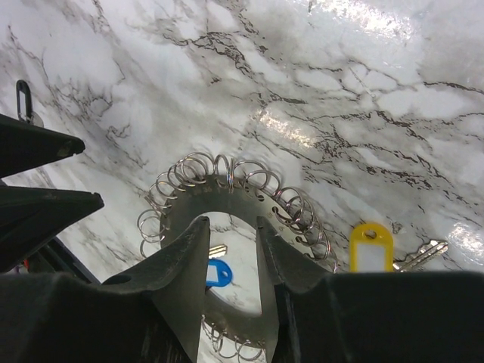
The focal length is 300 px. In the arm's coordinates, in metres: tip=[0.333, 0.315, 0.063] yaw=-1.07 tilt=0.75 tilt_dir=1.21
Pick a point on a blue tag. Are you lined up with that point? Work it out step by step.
Blue tag: at (224, 272)
Where the gripper would land if it went straight down: (269, 195)
Gap right in the image ~ -0.040 m
Gap up in the image ~ -0.074 m
Image right, in the arm's axes = (cos(yaw), sin(yaw)) = (cos(-1.07), sin(-1.07)) = (0.480, -0.877)
Image up, in the arm's axes = (-sin(yaw), cos(yaw)) = (0.877, 0.480)
Move = gap right * image right + gap up * image up = -0.040 * (0.480, -0.877) + (-0.074) * (0.877, 0.480) = (-0.084, 0.000) m
New position = tip + move = (0.333, 0.315) + (-0.084, 0.000) = (0.249, 0.315) m
Length of the move = sqrt((-0.084)**2 + 0.000**2) = 0.084 m
Lined up (within 0.02 m)? 0.084 >= 0.02, so no
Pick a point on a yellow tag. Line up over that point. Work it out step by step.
Yellow tag: at (370, 240)
Where the gripper would land if it went straight down: (269, 195)
Gap right in the image ~ 0.060 m
Gap up in the image ~ -0.015 m
Image right, in the arm's axes = (cos(yaw), sin(yaw)) = (cos(-1.07), sin(-1.07)) = (0.480, -0.877)
Image up, in the arm's axes = (-sin(yaw), cos(yaw)) = (0.877, 0.480)
Move = gap right * image right + gap up * image up = 0.060 * (0.480, -0.877) + (-0.015) * (0.877, 0.480) = (0.016, -0.060) m
New position = tip + move = (0.333, 0.315) + (0.016, -0.060) = (0.349, 0.255) m
Length of the move = sqrt(0.016**2 + (-0.060)**2) = 0.062 m
Lined up already (within 0.02 m)? 0.062 >= 0.02, so no
